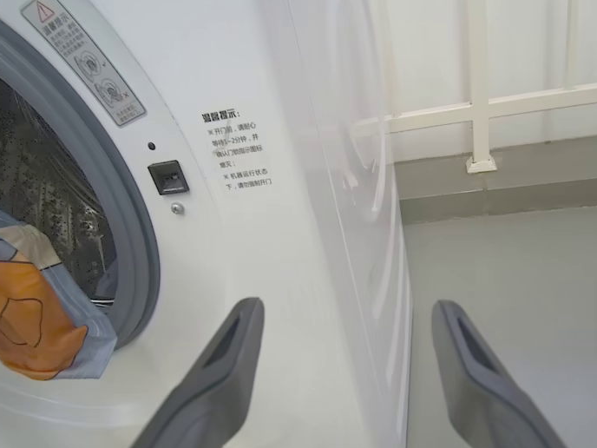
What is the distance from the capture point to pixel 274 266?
0.28m

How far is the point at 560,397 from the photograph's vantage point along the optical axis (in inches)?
20.99

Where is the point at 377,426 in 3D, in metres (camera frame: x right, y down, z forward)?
(0.070, 0.177, 0.359)

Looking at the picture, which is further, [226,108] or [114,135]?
[114,135]

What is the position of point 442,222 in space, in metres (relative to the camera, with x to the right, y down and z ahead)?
(0.345, -0.004, 0.974)

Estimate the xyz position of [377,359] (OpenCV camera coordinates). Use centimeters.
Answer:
(7.5, 12.5, 38.2)

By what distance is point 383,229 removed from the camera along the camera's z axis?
1.617ft

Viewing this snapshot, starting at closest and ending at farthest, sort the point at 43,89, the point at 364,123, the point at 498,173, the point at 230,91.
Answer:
1. the point at 230,91
2. the point at 43,89
3. the point at 364,123
4. the point at 498,173

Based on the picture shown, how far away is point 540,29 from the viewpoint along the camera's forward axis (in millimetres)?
843

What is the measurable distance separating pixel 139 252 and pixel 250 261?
9.7 centimetres

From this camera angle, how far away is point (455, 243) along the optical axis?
2.971 feet

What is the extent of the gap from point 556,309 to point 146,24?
725mm

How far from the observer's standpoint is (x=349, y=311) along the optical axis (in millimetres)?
309

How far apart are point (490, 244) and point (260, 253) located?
73.4 cm

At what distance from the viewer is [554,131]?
97.3 cm

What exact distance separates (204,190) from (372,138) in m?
0.24

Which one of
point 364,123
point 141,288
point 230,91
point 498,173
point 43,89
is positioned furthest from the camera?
point 498,173

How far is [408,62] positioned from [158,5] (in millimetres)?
808

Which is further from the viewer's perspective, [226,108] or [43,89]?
[43,89]

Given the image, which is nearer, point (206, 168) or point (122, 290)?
point (206, 168)

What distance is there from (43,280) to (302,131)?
0.19m

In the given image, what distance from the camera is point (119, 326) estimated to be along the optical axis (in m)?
0.38

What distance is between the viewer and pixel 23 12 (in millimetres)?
254
